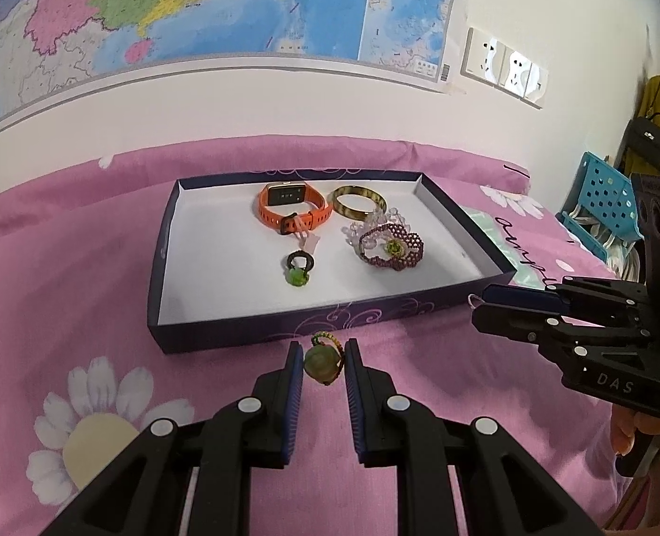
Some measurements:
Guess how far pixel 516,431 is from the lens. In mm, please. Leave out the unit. 149
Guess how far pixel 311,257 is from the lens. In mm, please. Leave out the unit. 240
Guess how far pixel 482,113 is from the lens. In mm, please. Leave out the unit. 411
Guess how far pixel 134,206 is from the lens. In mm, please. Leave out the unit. 253
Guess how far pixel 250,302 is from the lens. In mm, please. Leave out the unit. 202
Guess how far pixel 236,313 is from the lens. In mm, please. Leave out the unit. 193
